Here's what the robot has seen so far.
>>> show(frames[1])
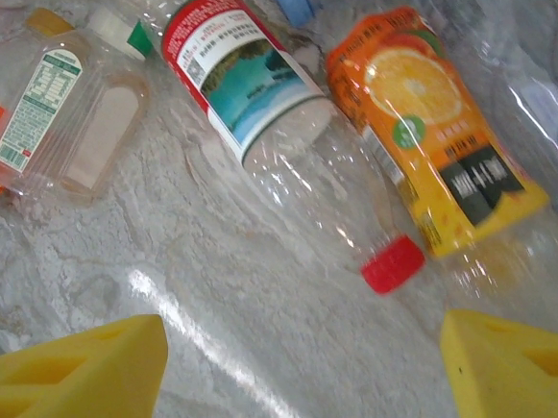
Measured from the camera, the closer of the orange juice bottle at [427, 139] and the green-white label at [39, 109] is the orange juice bottle.
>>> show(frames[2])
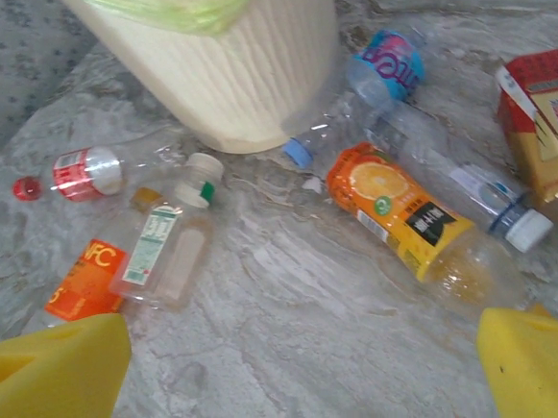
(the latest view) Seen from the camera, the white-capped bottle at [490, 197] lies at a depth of 11.8 inches.
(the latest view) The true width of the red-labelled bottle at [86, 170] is 2.4 inches.
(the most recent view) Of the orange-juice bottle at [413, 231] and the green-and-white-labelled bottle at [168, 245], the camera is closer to the orange-juice bottle.
